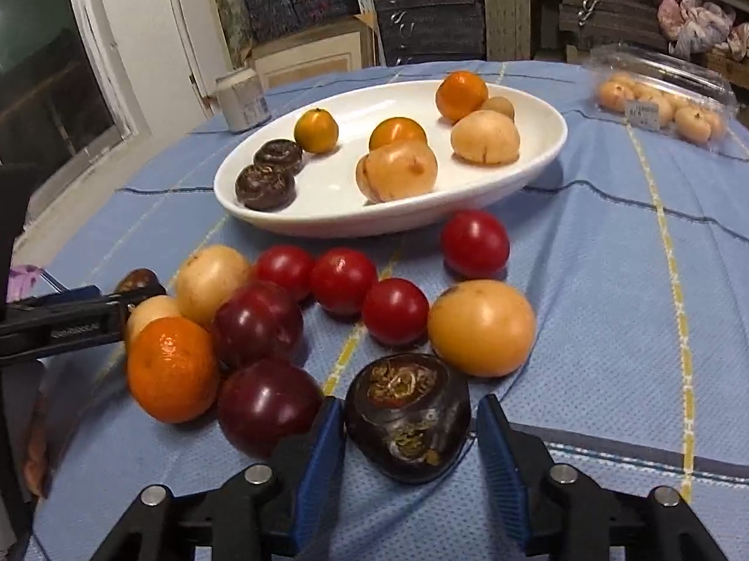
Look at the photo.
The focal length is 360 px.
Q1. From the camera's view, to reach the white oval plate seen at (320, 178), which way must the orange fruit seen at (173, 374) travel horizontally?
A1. right

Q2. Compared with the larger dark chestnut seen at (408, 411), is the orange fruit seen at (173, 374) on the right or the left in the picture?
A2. left

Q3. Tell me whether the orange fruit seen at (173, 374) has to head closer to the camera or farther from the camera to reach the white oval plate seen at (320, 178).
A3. farther

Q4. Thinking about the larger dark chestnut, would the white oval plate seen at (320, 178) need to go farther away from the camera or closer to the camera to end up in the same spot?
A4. closer

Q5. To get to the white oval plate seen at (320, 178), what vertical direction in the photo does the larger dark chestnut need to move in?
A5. up

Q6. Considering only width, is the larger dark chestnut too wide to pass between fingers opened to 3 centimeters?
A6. yes

